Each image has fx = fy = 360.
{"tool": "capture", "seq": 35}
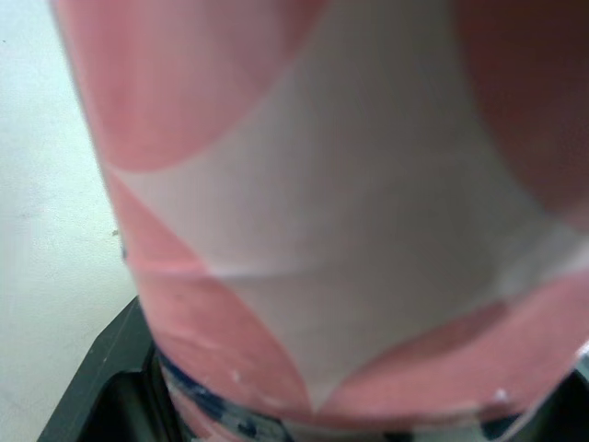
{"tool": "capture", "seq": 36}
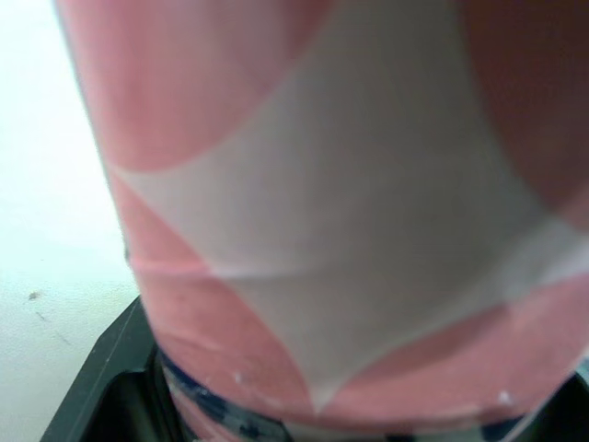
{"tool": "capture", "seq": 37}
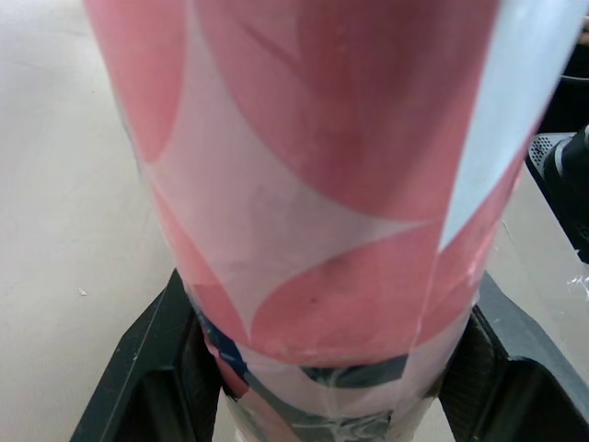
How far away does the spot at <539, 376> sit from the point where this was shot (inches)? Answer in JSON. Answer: {"estimate_in": 2.3}
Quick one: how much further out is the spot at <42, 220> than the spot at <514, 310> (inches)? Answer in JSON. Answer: {"estimate_in": 2.2}
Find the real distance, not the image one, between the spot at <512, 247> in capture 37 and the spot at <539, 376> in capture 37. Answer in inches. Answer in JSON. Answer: {"estimate_in": 3.9}
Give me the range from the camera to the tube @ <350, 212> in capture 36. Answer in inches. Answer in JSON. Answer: {"estimate_in": 3.1}
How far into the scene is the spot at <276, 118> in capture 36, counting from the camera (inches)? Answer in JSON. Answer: {"estimate_in": 3.2}
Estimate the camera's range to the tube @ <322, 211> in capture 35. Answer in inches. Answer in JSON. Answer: {"estimate_in": 3.9}
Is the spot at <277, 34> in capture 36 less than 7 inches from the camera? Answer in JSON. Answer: {"estimate": true}
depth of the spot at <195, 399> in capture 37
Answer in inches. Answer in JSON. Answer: {"estimate_in": 2.5}
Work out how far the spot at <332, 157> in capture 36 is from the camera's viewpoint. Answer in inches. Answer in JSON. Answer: {"estimate_in": 3.3}
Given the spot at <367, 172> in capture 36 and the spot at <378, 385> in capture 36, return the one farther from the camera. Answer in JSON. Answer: {"estimate": "spot at <367, 172> in capture 36"}
